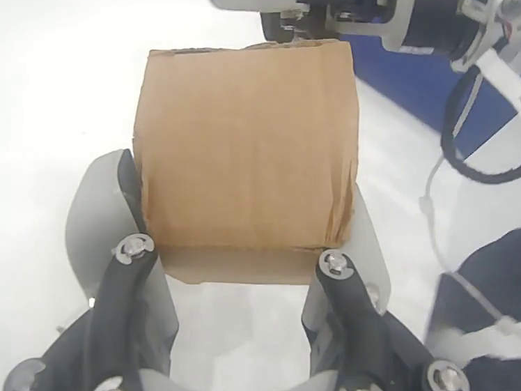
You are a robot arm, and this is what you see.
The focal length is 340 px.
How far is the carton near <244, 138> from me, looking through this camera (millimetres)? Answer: 116 millimetres from the camera.
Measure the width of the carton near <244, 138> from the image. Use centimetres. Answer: 7.8 centimetres
